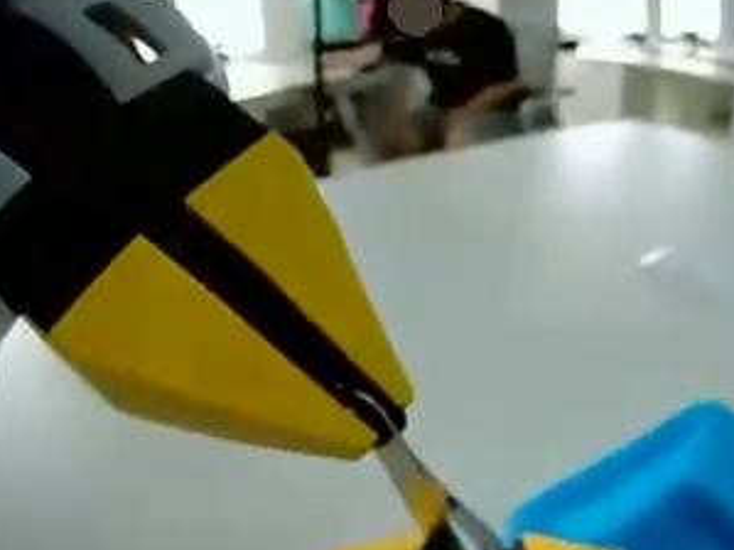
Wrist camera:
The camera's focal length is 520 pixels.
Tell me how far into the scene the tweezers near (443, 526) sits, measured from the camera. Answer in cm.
9.0 cm
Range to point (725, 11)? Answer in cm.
382.4 cm
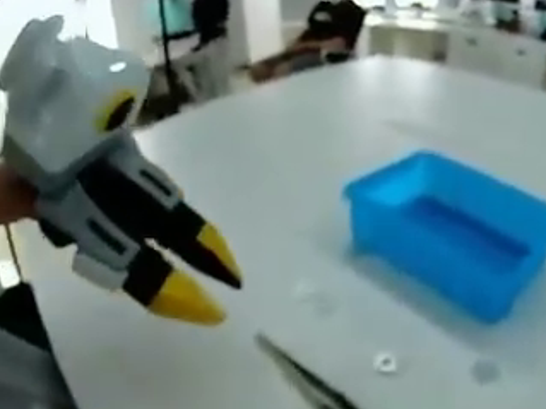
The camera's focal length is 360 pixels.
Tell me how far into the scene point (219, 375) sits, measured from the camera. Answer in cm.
23.6 cm
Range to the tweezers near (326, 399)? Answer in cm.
20.6 cm
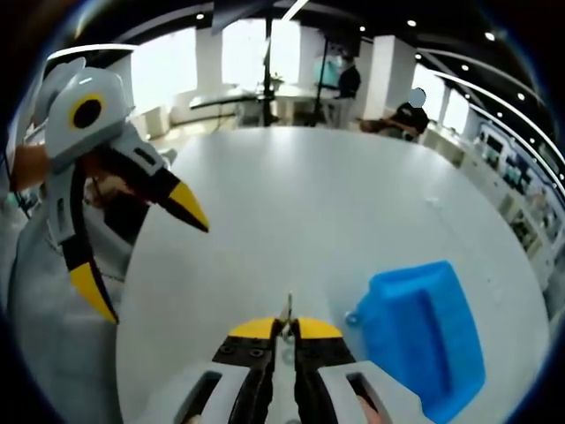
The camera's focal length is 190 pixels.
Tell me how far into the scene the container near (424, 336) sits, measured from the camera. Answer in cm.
14.5 cm
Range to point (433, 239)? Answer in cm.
25.7 cm
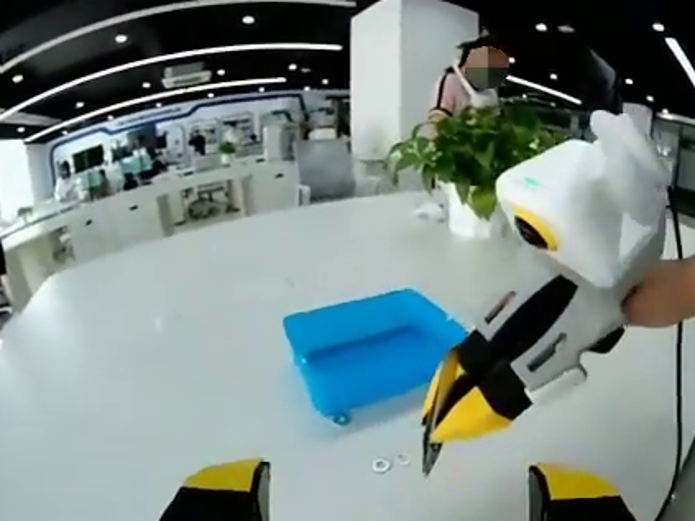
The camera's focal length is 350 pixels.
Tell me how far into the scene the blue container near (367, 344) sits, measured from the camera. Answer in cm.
41.7 cm
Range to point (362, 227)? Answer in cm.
90.2 cm
